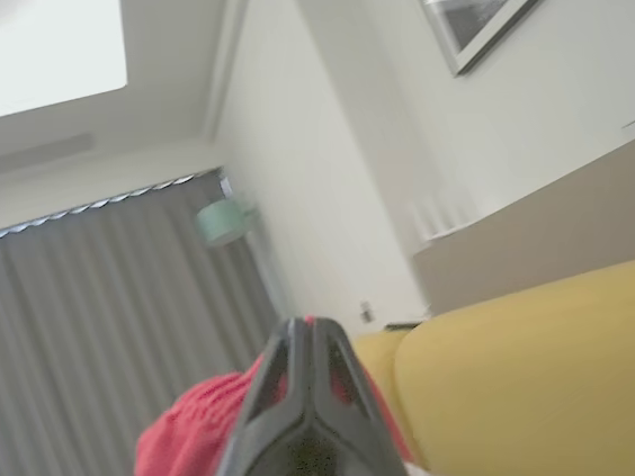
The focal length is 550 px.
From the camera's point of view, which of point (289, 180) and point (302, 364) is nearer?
point (302, 364)

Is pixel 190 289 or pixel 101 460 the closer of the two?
pixel 101 460

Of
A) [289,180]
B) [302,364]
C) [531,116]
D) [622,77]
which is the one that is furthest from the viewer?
[289,180]

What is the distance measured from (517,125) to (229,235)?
1.979 metres

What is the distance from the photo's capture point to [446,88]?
190.1 cm

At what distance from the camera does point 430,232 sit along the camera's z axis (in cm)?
191.4

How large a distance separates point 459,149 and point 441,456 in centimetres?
102.4

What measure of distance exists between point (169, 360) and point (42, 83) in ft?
5.720

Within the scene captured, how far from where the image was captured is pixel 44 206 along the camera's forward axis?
3474 mm

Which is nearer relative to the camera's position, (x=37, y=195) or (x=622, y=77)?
(x=622, y=77)

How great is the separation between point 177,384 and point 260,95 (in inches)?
71.84

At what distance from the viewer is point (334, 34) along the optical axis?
2.105 m

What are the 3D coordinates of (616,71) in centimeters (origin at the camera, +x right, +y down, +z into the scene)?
(70.1, -39.0, 133.6)

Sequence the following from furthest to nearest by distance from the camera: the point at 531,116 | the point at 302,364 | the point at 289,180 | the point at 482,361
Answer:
1. the point at 289,180
2. the point at 531,116
3. the point at 482,361
4. the point at 302,364

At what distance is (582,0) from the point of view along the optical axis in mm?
1364

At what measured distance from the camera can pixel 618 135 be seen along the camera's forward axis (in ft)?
4.500

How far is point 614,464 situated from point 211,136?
3.358m

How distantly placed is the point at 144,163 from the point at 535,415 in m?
3.231

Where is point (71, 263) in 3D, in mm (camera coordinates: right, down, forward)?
(-1559, 164, 3446)

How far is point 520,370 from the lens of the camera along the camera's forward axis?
1046 millimetres

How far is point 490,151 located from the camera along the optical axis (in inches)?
70.59

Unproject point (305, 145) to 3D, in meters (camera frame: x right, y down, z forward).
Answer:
(-0.052, -0.393, 2.420)

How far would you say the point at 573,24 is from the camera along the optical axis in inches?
55.26
